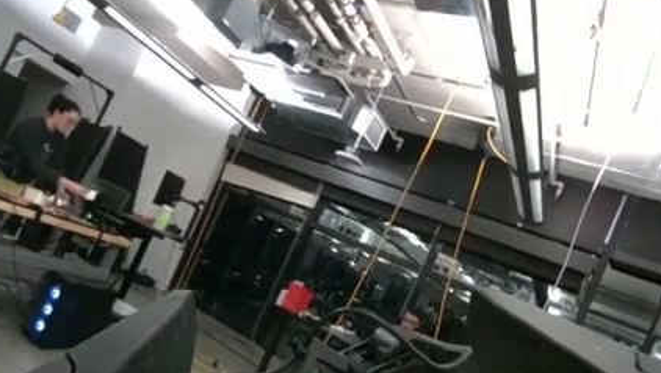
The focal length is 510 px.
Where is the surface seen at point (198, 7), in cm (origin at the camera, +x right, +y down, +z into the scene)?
(-93.8, -125.9, 361.2)

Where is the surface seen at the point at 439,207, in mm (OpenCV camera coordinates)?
(1125, 229, 5389)

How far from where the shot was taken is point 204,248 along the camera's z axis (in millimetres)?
6218

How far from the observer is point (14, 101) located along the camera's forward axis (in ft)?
12.76

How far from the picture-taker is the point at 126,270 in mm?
4814

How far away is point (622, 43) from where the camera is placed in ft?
10.44

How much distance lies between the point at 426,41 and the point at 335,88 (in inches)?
48.18

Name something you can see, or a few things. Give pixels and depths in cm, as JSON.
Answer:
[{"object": "person", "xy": [47, 137], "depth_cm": 341.6}]

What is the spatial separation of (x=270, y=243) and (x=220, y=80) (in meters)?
1.92

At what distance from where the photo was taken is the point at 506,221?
5136 millimetres

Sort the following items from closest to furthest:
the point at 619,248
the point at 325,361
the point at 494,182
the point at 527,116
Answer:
the point at 325,361 → the point at 527,116 → the point at 619,248 → the point at 494,182

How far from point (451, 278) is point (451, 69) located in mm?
2034

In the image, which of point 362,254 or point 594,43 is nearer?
point 594,43

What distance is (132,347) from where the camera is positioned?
0.07 m

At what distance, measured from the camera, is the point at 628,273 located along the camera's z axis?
472.5 centimetres

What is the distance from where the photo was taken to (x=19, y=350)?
317.9 cm

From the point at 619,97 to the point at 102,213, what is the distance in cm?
386.1

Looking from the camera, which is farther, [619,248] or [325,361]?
[619,248]
